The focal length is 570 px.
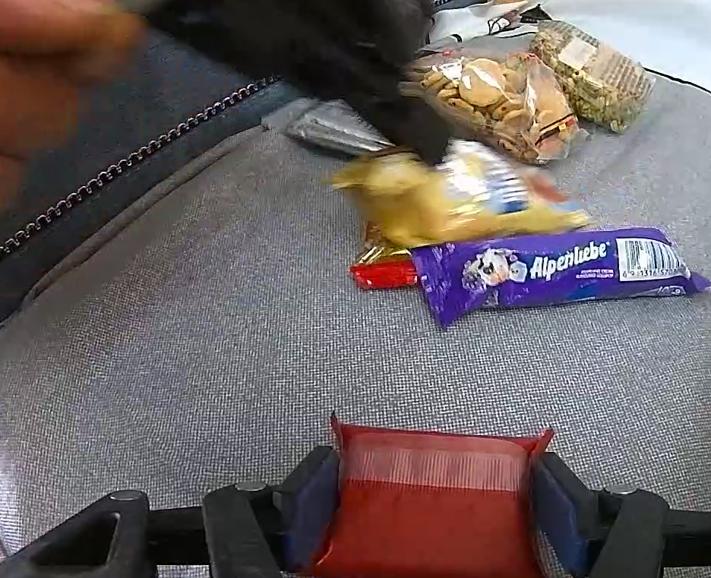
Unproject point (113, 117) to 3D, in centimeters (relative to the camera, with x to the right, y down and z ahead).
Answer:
(-11.6, -8.1, 24.3)

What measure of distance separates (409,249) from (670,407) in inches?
4.54

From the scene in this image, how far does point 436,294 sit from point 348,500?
0.10 metres

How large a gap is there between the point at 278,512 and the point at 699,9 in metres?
0.52

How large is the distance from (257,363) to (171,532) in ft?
0.40

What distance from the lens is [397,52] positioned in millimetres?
127

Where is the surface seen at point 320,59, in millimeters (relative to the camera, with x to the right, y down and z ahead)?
(-11, -61, 143)

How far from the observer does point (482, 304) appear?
0.21m

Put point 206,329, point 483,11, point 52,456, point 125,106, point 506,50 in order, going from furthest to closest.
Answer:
point 483,11
point 506,50
point 125,106
point 206,329
point 52,456

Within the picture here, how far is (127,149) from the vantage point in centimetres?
25.6

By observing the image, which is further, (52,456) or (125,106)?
(125,106)

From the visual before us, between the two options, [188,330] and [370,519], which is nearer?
[370,519]

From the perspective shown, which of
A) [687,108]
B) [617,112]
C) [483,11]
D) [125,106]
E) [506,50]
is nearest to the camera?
[125,106]

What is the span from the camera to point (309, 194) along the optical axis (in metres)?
0.28

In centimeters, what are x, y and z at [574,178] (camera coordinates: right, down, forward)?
(11.0, -5.8, 27.2)

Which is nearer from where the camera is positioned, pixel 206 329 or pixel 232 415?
pixel 232 415

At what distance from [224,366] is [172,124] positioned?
0.14m

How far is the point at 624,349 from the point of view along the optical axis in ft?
0.64

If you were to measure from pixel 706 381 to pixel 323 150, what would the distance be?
0.22 meters

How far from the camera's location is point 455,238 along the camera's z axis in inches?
8.53

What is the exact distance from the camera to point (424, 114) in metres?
0.17

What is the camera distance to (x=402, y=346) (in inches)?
8.08

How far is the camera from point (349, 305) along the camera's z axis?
222 millimetres
